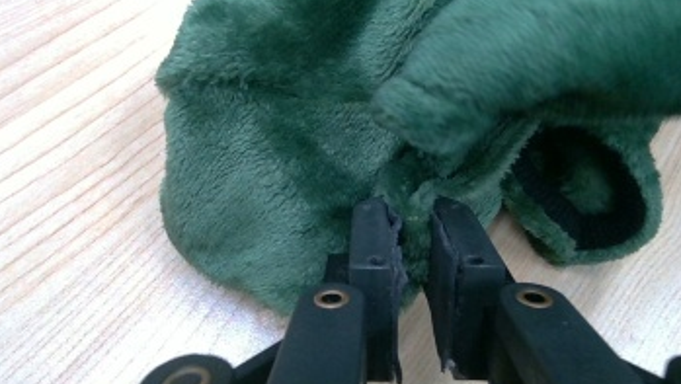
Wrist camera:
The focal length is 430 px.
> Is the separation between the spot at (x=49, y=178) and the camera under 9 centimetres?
No
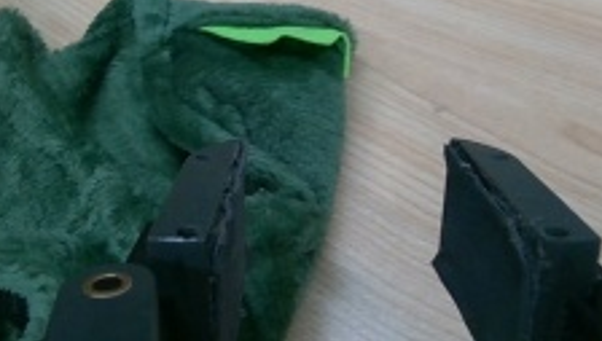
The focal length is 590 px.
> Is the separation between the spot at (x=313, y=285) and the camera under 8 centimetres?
No
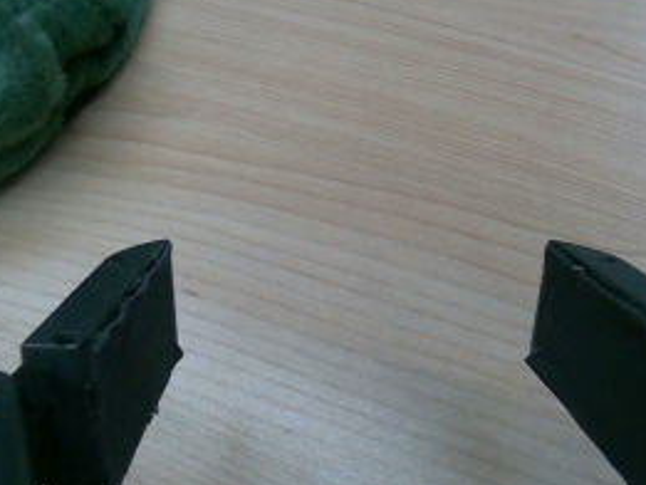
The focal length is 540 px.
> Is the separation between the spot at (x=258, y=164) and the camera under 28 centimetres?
Yes
